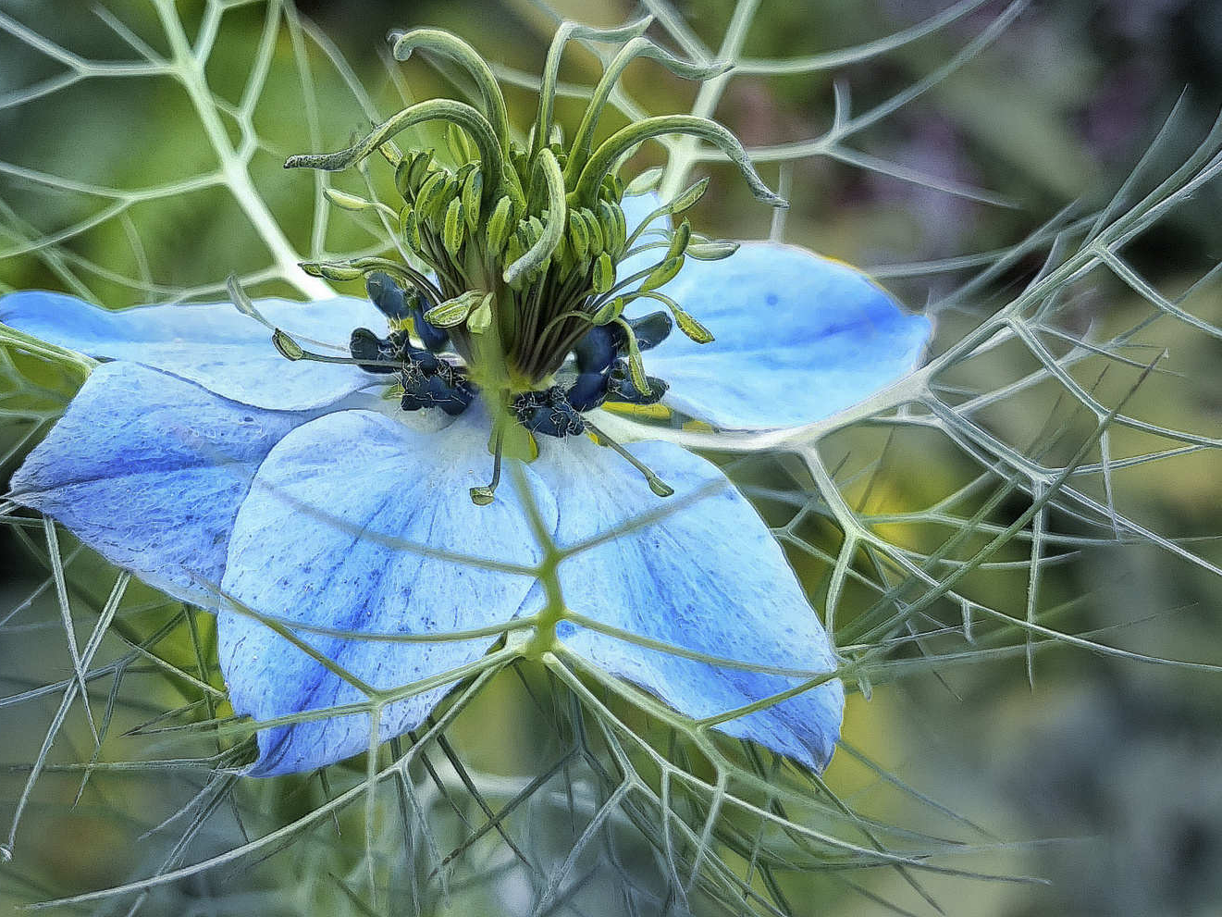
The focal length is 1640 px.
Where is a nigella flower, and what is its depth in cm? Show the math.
Position in the image: (455, 403)
Edge pixels: (15, 496), (917, 361)
Size in pixels = sqrt((917 - 15)^2 + (496 - 361)^2) = 912 px
Real size ≈ 3.7 cm
Depth = focal length * real size / size in pixels = 1640 * 3.7 / 912 = 6.7 cm
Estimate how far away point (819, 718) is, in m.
0.064
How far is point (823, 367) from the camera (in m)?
0.079
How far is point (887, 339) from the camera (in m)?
0.080
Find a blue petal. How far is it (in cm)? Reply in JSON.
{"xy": [208, 341], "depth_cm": 7.2}
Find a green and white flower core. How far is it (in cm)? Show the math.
Position in the image: (524, 251)
Edge pixels: (443, 411), (642, 23)
Size in pixels = sqrt((642 - 443)^2 + (411 - 23)^2) = 436 px
Real size ≈ 1.9 cm
Depth = focal length * real size / size in pixels = 1640 * 1.9 / 436 = 7.1 cm
